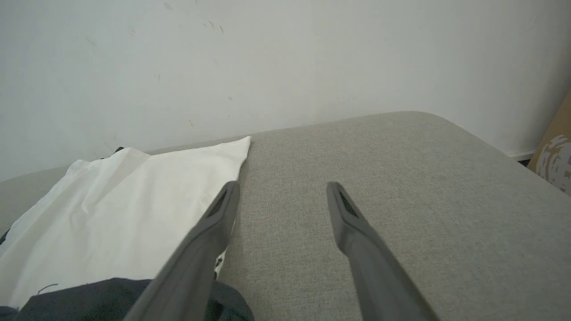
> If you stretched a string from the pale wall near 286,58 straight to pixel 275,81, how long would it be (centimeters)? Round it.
6 cm
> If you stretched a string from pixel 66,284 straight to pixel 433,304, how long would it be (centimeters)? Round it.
33 cm
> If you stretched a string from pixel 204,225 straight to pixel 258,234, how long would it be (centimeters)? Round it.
16 cm
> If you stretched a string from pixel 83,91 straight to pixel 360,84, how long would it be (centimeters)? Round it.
71 cm
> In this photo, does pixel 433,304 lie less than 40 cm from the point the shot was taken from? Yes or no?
yes
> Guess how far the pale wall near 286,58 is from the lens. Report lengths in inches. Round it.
21 in
